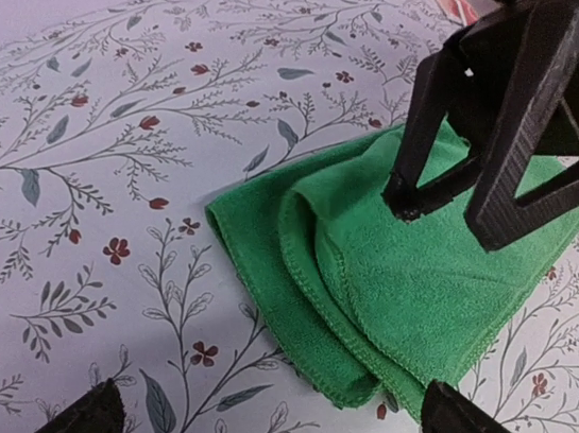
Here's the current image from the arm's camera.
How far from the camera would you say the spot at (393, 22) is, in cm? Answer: About 38.6 cm
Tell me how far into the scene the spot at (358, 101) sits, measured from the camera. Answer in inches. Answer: About 11.4 in
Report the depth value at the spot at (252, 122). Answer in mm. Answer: About 259 mm
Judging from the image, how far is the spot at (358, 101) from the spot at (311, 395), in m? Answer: About 0.227 m
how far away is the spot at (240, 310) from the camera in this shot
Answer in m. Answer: About 0.185 m
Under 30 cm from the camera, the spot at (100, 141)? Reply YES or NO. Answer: YES
